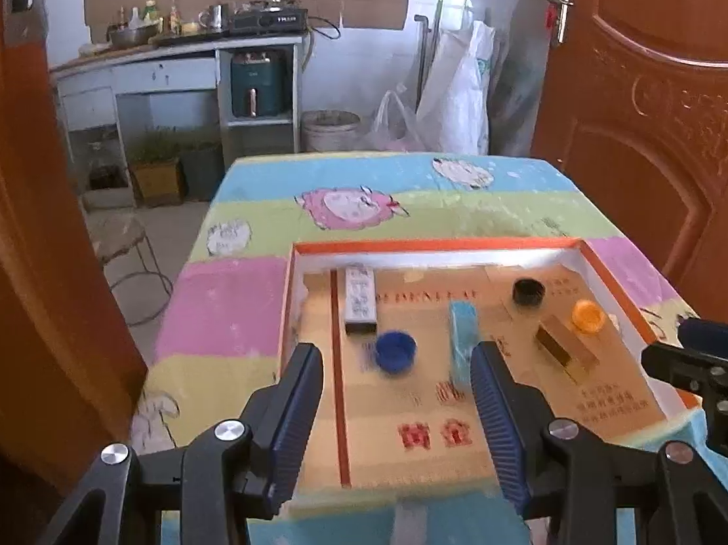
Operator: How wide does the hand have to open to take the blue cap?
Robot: 29 millimetres.
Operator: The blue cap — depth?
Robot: 288 millimetres.
